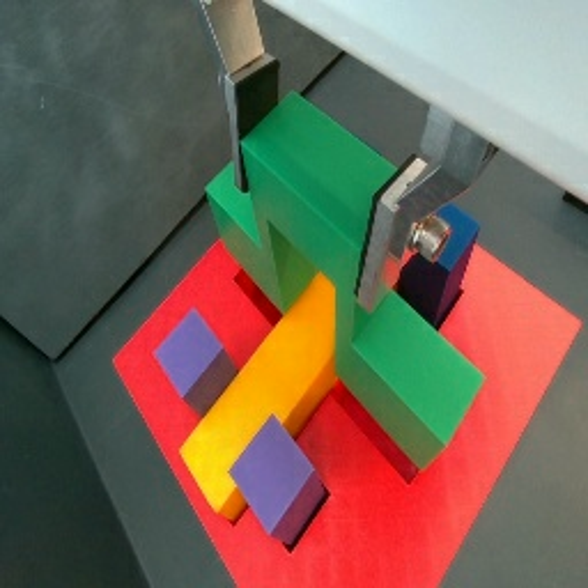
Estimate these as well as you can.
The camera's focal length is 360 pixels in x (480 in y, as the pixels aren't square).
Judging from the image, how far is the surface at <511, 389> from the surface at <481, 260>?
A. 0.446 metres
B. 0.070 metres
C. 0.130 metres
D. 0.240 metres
B

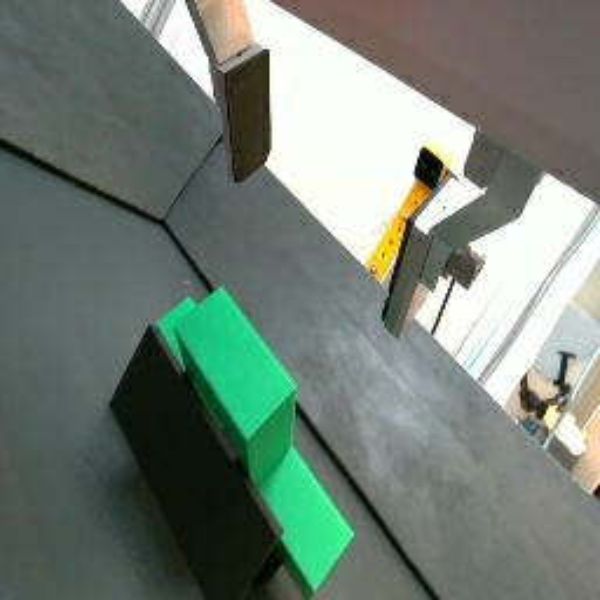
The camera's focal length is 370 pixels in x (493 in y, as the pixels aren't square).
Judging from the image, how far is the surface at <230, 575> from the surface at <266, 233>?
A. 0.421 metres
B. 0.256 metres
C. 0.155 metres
A

